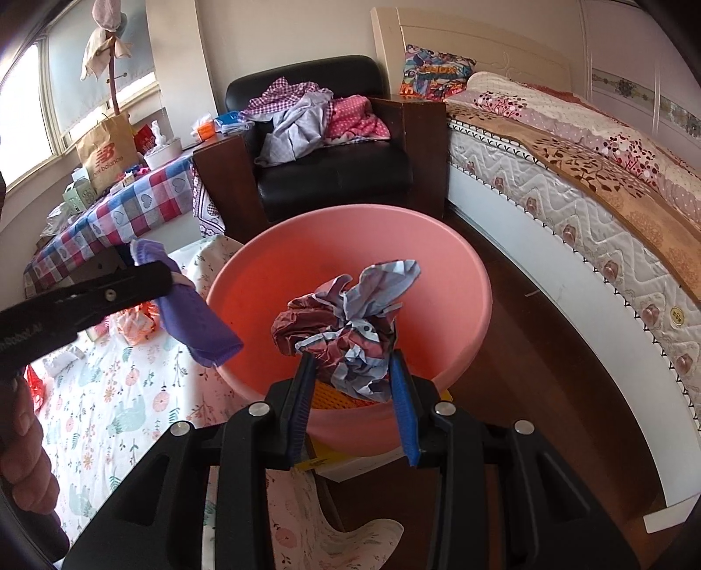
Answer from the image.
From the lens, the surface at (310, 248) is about 297 mm away.
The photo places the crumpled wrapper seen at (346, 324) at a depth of 130 mm.
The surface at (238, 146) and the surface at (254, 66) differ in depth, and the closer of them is the surface at (238, 146).
